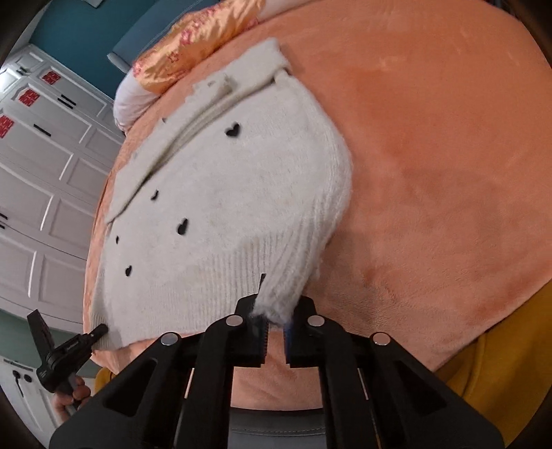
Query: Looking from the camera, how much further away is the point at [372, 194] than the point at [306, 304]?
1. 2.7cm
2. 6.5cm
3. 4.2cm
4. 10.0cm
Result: 3
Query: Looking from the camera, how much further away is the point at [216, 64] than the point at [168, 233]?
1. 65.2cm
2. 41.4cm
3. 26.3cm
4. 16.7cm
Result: 3
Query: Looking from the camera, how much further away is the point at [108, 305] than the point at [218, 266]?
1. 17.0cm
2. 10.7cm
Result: 2
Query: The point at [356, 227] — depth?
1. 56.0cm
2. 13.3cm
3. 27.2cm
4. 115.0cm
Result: 2
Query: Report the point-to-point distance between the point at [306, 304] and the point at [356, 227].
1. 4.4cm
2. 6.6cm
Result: 2
